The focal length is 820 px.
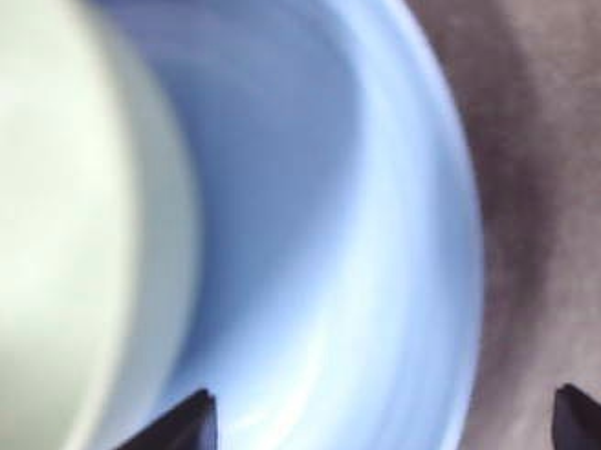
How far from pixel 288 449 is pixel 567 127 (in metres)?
0.096

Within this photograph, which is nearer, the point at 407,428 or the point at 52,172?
the point at 407,428

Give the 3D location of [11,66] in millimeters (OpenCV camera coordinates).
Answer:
(-72, -40, 216)

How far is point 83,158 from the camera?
0.730ft

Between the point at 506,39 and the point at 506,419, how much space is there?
0.083 m

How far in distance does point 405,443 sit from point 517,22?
0.094 metres

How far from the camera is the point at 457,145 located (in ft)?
0.528

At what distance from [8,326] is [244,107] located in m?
0.090

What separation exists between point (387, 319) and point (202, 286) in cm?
4.9

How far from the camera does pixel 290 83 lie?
0.195 meters

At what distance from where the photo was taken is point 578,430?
0.339 ft

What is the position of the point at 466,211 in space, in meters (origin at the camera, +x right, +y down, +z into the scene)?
(0.033, -0.003, 0.160)

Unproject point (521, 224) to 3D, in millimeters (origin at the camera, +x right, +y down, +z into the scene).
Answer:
(48, 0, 174)

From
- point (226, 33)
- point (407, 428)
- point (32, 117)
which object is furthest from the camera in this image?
point (32, 117)

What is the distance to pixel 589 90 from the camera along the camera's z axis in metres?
0.169

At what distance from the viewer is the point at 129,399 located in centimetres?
16.3

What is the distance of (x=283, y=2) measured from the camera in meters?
0.193

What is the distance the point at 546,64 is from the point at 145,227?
0.296 feet

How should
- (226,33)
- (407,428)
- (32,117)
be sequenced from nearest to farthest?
(407,428) → (226,33) → (32,117)

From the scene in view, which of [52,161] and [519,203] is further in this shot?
[52,161]

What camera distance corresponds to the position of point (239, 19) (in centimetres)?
20.1

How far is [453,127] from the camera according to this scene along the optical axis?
161 mm

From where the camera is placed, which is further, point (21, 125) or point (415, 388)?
point (21, 125)
